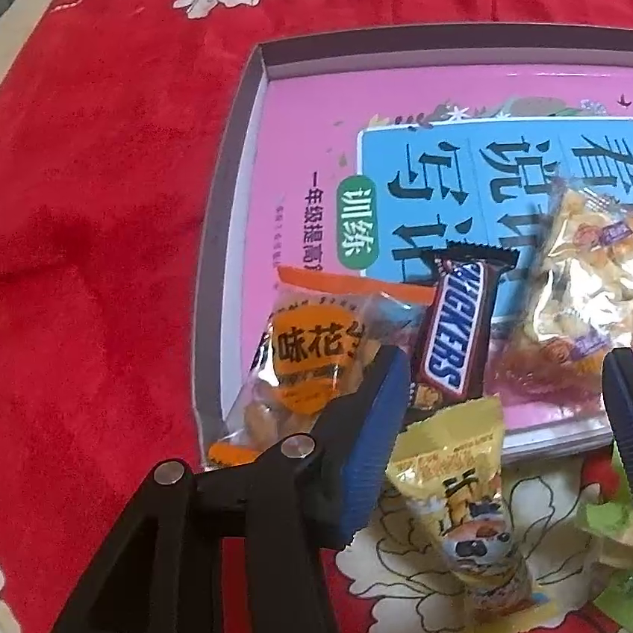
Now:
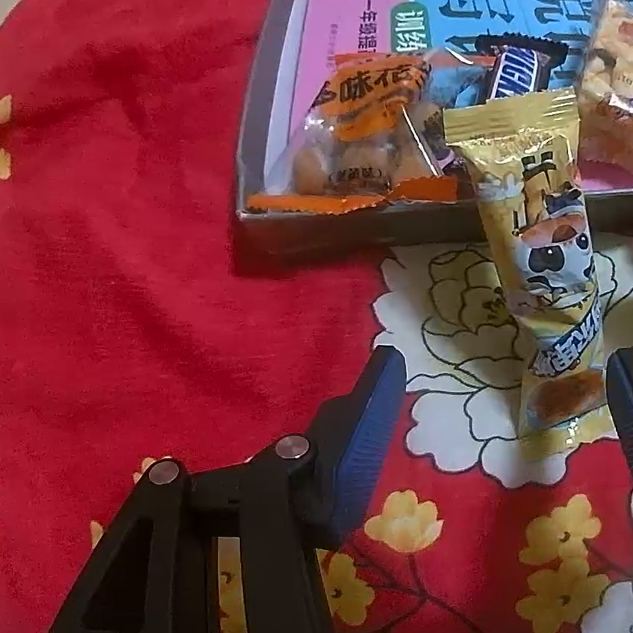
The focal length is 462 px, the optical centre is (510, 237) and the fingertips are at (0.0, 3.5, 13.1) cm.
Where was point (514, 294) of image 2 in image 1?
[448, 562]
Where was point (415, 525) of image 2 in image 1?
out of view
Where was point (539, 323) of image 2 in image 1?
[471, 580]
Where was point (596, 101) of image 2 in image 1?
[539, 346]
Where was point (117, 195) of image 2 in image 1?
[89, 392]
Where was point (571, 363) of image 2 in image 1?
[500, 603]
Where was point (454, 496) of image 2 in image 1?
out of view
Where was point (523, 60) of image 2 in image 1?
[465, 290]
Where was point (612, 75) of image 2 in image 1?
[561, 303]
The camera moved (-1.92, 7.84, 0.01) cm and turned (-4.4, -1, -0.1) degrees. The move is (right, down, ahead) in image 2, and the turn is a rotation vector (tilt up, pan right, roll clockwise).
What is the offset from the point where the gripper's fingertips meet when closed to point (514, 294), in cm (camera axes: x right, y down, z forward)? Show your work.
Match in image 1: (448, 562)
Lens distortion: too large to triangulate
Depth: about 12.7 cm
Right of the camera = (x - centre x) * depth / focal length = (514 - 510) * 12.7 / 462 = 0.1 cm
Down from the camera = (y - centre y) * depth / focal length = (294 - 237) * 12.7 / 462 = 1.6 cm
Offset = (right, down, depth) - fingertips = (0.1, 1.6, 12.7) - (0.0, 3.5, 13.1) = (0.1, -1.9, -0.4) cm
Between the fingers? no
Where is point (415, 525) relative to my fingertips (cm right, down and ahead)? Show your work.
Match in image 1: out of view, so can't triangulate
Depth: about 12.2 cm
Right of the camera: about -3.0 cm
Down from the camera: about 9.0 cm
Offset = (right, down, depth) - fingertips = (-3.0, 9.0, 12.2) - (0.0, 3.5, 13.1) = (-3.0, 5.5, -0.9) cm
Between the fingers? no
